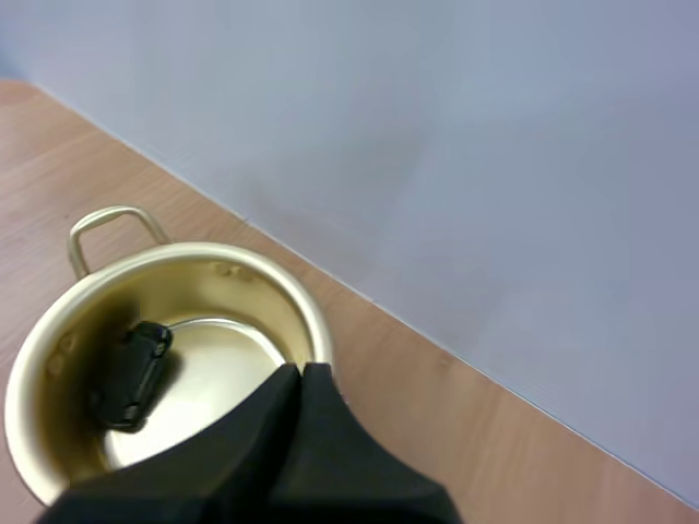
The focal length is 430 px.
> What is the distance between the camera and point x=354, y=271?
Options: 13.2 inches | 6.9 inches | 25.1 inches
13.2 inches
> Distance from camera to point x=217, y=31: does it exceed 20 inches?
Options: No | Yes
No
> Estimate the camera's range to the car at x=134, y=374.
Options: 13.2 inches | 3.7 inches | 5.7 inches | 8.7 inches
8.7 inches
